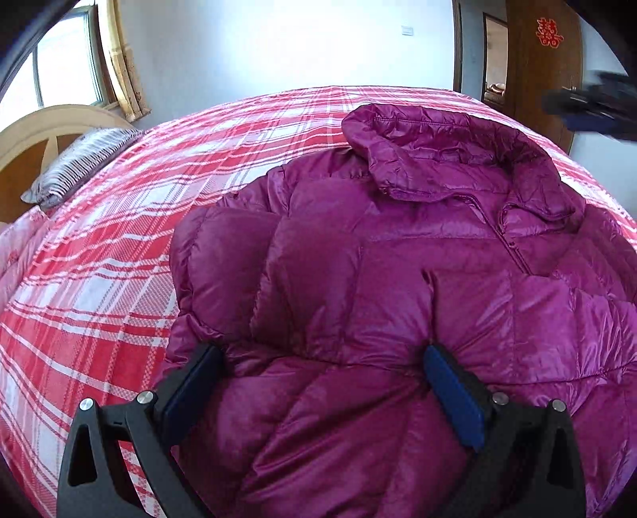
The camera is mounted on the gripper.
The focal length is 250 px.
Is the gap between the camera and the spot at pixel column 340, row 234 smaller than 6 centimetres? no
